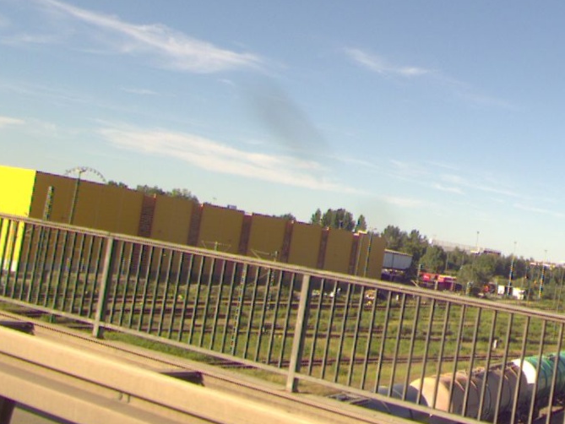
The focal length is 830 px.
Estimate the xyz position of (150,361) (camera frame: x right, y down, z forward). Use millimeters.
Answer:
(-9003, 10347, 63396)

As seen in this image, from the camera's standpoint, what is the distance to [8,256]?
9.82 meters

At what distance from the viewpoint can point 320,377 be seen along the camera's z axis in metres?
64.6

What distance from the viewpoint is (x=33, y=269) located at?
30.9 ft

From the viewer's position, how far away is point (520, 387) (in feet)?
163

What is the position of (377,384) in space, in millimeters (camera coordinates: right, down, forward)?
(7331, 12822, 64177)

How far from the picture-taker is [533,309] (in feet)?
18.3

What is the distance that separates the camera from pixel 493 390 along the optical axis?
45.5 meters

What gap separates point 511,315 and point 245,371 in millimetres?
59142

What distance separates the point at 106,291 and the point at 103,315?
0.22m

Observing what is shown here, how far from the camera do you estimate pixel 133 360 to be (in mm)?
62822

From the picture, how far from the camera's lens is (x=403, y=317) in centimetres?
639

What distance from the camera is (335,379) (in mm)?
63670

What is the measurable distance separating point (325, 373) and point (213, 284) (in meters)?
60.7

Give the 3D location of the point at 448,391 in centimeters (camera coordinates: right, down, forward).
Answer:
(808, 849, 4003)
